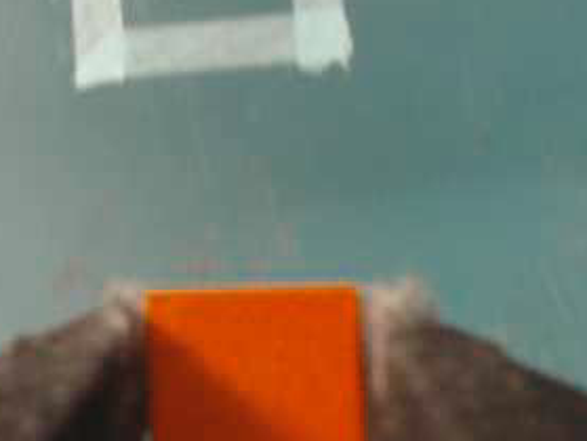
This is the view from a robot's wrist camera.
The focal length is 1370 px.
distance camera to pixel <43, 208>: 31.1cm
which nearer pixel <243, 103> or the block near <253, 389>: The block near <253, 389>
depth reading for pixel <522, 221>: 30.8cm
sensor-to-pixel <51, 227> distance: 31.0cm
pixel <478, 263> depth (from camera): 30.6cm
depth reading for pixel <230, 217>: 31.0cm
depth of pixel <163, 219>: 31.0cm
